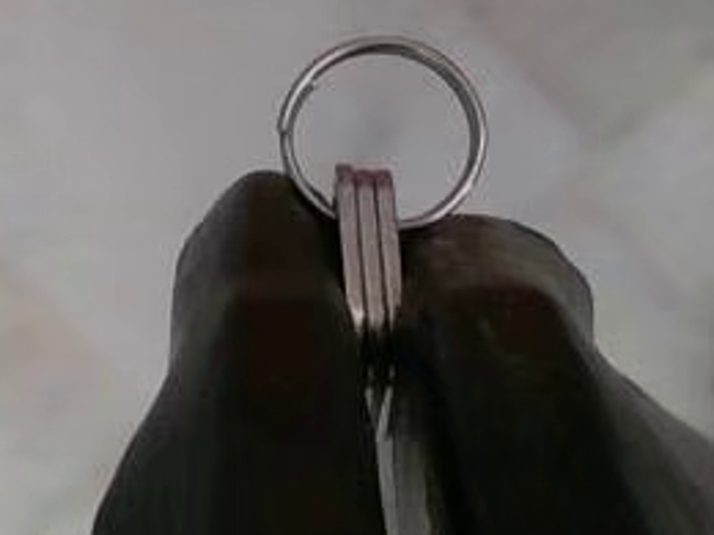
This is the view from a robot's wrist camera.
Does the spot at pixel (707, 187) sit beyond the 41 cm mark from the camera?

Yes.

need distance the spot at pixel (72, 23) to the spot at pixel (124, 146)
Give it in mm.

Approximately 76 mm.

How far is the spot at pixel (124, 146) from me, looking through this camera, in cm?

61.2 cm, roughly.

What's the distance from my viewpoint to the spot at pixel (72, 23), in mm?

It's 607 mm away.

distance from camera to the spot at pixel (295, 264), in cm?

7.8 cm or so.

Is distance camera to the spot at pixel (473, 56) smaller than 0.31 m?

No.

